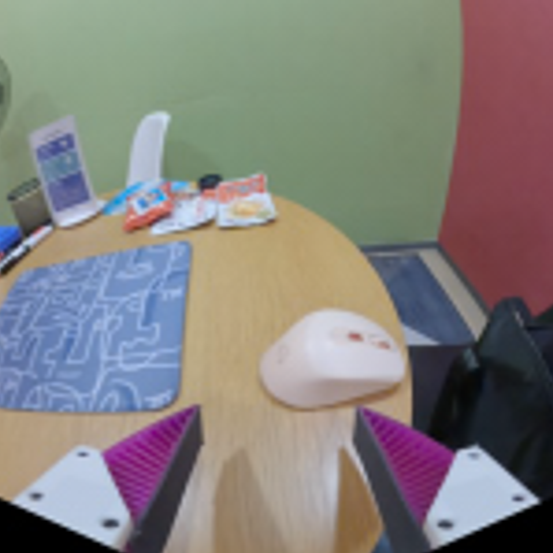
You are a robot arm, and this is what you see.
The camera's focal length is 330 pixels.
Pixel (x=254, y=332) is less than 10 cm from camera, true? No.
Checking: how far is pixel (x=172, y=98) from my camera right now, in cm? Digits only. 107.9
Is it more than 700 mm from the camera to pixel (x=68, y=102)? Yes.
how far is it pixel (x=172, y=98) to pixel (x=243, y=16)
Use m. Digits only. 0.428
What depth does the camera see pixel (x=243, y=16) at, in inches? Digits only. 35.6
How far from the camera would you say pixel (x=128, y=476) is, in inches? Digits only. 3.4
